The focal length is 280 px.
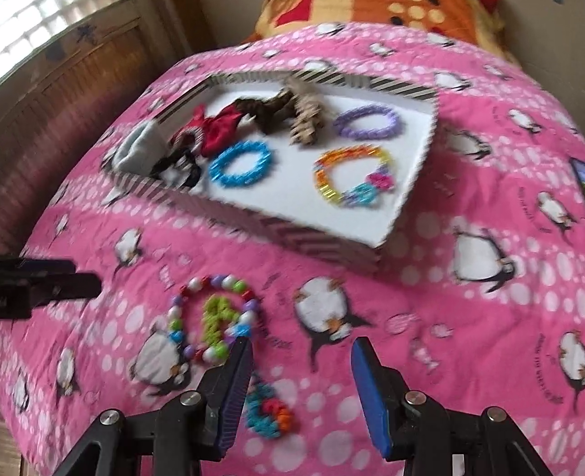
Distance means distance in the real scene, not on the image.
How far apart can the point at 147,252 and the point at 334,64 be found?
361mm

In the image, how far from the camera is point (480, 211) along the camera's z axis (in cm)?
18.8

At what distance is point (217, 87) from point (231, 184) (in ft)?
0.82

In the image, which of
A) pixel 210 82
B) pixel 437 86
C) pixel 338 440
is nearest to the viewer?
pixel 338 440

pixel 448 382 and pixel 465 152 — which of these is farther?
pixel 465 152

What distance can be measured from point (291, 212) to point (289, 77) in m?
0.20

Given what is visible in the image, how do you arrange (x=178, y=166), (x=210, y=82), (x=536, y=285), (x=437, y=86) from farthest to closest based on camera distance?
(x=210, y=82), (x=437, y=86), (x=178, y=166), (x=536, y=285)

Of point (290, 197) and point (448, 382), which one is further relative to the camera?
point (290, 197)

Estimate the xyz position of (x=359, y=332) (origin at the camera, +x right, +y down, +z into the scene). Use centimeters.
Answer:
(4.0, 5.5, 15.4)

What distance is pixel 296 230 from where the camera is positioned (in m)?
0.17

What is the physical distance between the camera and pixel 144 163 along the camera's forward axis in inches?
10.58

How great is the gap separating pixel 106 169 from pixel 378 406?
0.36 m

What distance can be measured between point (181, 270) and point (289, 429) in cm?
14.1

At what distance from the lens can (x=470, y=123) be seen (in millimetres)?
254

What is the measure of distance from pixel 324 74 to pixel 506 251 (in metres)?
0.27

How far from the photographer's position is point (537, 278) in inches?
5.75

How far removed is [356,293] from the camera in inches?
6.68

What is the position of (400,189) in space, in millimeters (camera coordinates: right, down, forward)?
(86, -41, 212)

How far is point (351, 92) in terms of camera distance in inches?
11.89

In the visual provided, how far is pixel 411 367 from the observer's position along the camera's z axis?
0.14m

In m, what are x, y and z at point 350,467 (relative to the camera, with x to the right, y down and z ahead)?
(0.031, 0.119, 0.108)

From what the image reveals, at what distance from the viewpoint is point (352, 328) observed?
0.514 feet

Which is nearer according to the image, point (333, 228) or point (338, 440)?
point (338, 440)
